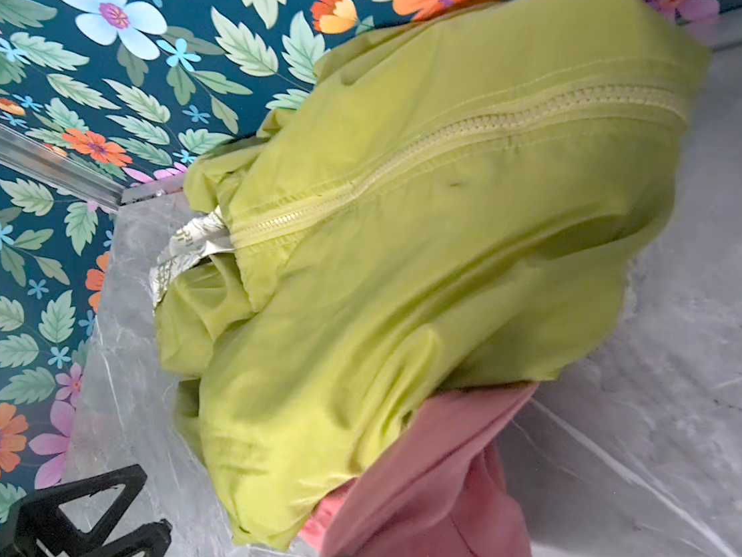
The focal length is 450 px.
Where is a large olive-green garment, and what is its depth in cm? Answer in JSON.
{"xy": [466, 173], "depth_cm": 22.8}
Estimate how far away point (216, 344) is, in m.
0.366
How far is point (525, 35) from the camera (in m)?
0.210
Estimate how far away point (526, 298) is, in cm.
20.7
